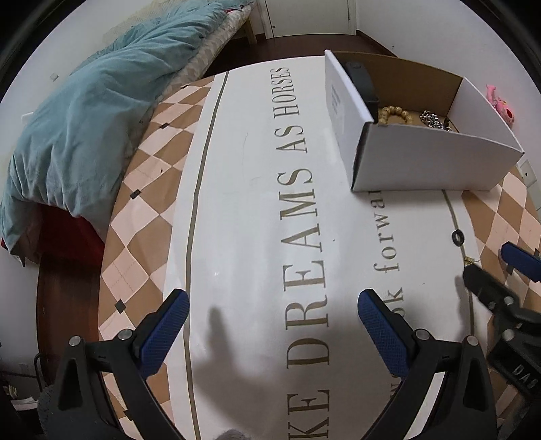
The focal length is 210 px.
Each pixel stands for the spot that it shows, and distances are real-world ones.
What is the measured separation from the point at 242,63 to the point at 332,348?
5.664 feet

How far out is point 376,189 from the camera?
146mm

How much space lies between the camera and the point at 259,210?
0.526ft

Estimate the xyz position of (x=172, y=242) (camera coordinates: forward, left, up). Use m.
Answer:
(0.163, 0.085, -0.011)

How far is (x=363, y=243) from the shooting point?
13.6cm

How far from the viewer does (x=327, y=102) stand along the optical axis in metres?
0.18

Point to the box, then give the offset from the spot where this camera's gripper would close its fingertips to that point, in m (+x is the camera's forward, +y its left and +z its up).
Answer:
(436, 162), offset (-0.024, -0.116, 0.082)

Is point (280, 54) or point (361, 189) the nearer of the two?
point (361, 189)

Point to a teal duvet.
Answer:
[101, 102]

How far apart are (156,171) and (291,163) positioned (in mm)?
152

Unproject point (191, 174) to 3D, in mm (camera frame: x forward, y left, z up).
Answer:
(189, 79, 55)

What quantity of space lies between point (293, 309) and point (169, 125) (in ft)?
0.90

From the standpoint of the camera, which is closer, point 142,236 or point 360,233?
point 360,233

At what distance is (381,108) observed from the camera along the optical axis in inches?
7.19

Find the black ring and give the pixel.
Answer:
(457, 237)

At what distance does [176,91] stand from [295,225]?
34.6 centimetres

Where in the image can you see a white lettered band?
[271, 203]

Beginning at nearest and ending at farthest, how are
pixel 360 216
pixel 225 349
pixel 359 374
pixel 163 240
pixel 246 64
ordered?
pixel 359 374 → pixel 225 349 → pixel 360 216 → pixel 163 240 → pixel 246 64

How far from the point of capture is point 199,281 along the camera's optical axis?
146 mm

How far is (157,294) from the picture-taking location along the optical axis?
0.483 feet

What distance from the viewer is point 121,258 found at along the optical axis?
6.61 inches
